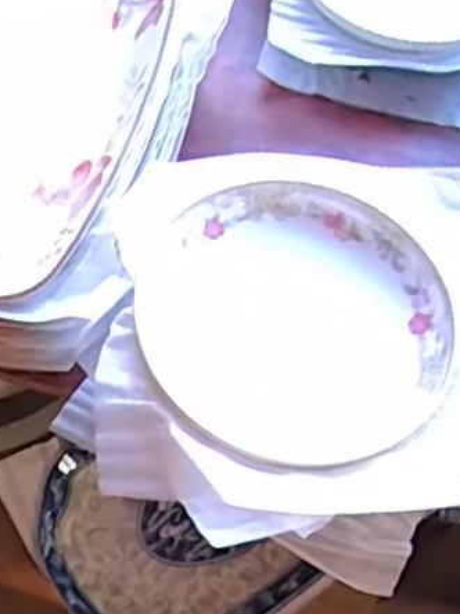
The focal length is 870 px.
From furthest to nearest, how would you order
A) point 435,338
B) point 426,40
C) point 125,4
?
point 426,40 → point 125,4 → point 435,338

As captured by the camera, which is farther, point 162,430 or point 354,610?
point 354,610

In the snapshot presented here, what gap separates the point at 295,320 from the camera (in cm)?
50.3

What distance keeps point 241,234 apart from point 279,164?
0.05 metres

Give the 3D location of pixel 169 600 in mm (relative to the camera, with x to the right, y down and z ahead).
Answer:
(-43, 215, 615)

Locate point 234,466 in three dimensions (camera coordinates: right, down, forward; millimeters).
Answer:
(3, 79, 426)

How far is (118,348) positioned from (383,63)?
33.2cm

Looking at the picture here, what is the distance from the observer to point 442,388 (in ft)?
1.54

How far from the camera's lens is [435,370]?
0.48 m

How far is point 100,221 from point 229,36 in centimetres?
25.7

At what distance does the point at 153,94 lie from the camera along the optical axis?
1.787ft

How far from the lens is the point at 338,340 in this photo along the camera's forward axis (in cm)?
49.8

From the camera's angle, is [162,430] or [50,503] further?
[50,503]

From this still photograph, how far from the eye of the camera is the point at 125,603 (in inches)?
24.03

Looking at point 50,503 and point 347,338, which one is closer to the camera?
point 347,338

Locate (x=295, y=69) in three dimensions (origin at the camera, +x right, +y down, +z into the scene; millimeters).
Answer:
(48, -175, 679)

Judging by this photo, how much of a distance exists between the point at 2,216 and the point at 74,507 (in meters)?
0.23

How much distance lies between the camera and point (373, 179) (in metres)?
0.53

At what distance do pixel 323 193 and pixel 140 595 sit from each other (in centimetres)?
31.5

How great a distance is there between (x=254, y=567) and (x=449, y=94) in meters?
0.38

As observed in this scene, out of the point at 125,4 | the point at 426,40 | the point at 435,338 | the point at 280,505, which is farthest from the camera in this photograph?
the point at 426,40

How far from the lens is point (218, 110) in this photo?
0.68 meters

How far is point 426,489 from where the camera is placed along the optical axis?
1.376ft
